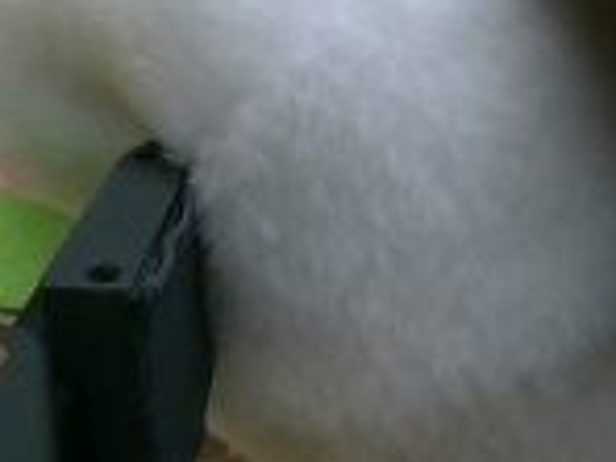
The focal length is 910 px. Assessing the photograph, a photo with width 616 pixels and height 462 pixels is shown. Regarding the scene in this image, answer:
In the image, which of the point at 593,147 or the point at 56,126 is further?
the point at 56,126

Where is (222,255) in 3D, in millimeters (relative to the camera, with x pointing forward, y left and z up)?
(89, 8, -2)

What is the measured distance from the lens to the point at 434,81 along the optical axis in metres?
0.080

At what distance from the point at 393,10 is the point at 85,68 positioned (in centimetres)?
3.5

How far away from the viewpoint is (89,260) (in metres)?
0.077

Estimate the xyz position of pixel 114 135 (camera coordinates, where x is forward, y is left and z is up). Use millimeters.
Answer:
(101, 21, 11)

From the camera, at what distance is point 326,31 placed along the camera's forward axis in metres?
0.082

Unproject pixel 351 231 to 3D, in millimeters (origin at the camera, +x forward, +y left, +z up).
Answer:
(83, -4, 0)

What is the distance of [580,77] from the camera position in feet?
0.266

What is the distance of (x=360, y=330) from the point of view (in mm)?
85

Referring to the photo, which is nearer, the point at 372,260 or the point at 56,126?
the point at 372,260

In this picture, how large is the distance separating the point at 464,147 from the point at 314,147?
0.014 m

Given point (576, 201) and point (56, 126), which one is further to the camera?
point (56, 126)

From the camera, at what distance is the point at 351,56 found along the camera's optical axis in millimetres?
81

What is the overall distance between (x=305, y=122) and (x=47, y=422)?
0.035 meters

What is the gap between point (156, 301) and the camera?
74 millimetres

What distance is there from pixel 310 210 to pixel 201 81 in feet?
0.054

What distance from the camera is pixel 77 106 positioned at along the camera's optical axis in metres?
0.102

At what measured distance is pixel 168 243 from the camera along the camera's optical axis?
81 mm

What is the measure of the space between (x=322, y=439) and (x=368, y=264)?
0.020 meters

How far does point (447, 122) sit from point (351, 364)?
0.025 m
